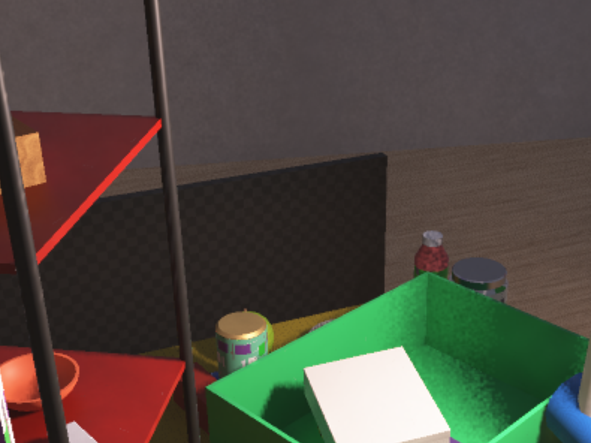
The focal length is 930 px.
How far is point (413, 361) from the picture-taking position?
4.293ft

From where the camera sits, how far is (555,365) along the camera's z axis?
1.18m

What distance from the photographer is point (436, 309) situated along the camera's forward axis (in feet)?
4.30

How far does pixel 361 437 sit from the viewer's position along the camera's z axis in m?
0.99

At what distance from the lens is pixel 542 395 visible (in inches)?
47.65

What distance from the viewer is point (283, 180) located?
1.63m

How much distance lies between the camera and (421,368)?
129.0 centimetres

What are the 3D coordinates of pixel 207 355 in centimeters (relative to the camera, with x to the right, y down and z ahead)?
(-12.8, 19.5, 134.4)

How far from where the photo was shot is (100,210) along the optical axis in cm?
152.6

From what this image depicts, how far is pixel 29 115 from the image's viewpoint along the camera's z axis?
79.6 centimetres
